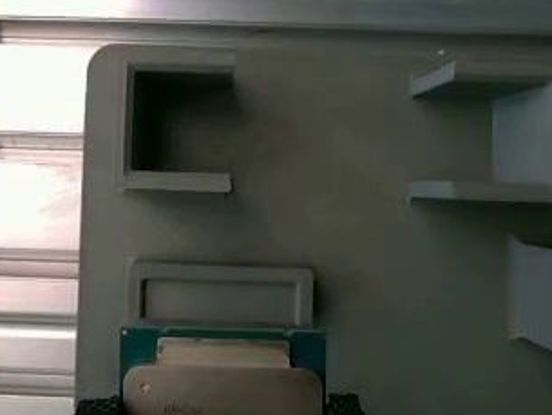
(1) depth of the surface at [294, 57]
Answer in a sentence.
Solution: The scene depth at the surface at [294, 57] is 9.5 inches.
(2) depth of the surface at [304, 100]
Answer in a sentence.
Solution: The scene depth at the surface at [304, 100] is 9.5 inches.
(3) depth of the surface at [268, 270]
Answer in a sentence.
Solution: The scene depth at the surface at [268, 270] is 9.1 inches.
(4) depth of the surface at [480, 37]
Answer in a sentence.
Solution: The scene depth at the surface at [480, 37] is 10.0 inches.
(5) depth of the surface at [272, 82]
Answer in a sentence.
Solution: The scene depth at the surface at [272, 82] is 9.4 inches.
(6) depth of the surface at [47, 28]
Answer in a sentence.
Solution: The scene depth at the surface at [47, 28] is 9.4 inches.
(7) Please report the distance between the lens and the surface at [129, 149]. Answer in a sentence.
Solution: From where the picture was taken, the surface at [129, 149] is about 7.8 inches away.
(8) If you stretched a string from the surface at [294, 57] straight to the surface at [47, 28], how long would it be? Answer in a sentence.
Solution: The vector from the surface at [294, 57] to the surface at [47, 28] has a length of 3.4 inches.
